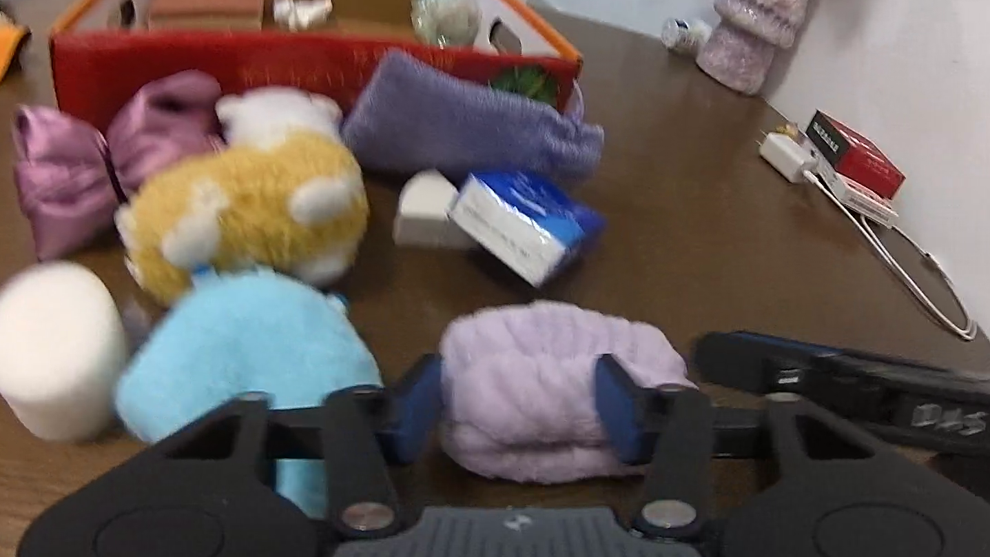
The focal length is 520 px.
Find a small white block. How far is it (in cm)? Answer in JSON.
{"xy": [424, 214], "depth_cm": 23.4}
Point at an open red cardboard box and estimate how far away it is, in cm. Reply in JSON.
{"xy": [303, 63], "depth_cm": 24.5}
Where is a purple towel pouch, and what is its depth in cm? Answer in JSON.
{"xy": [468, 130], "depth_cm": 24.2}
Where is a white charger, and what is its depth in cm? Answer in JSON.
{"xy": [792, 158], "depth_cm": 47.4}
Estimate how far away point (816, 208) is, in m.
0.46
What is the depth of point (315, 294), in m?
0.16
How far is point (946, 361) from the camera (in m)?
0.33
